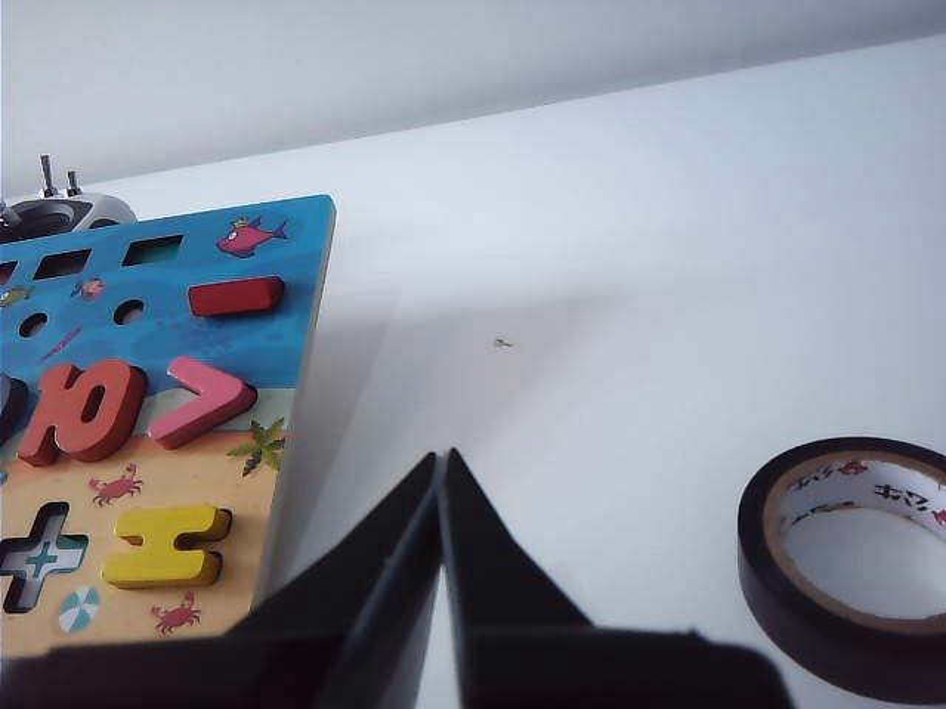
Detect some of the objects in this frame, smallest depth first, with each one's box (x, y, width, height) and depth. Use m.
black electrical tape roll: [738, 437, 208, 266]; 0.142 m
yellow puzzle piece: [102, 504, 129, 85]; 0.201 m
pink puzzle piece: [148, 356, 109, 93]; 0.225 m
red puzzle piece: [18, 357, 128, 110]; 0.235 m
red puzzle piece: [188, 276, 96, 40]; 0.246 m
blue wooden puzzle board: [0, 196, 334, 460]; 0.278 m

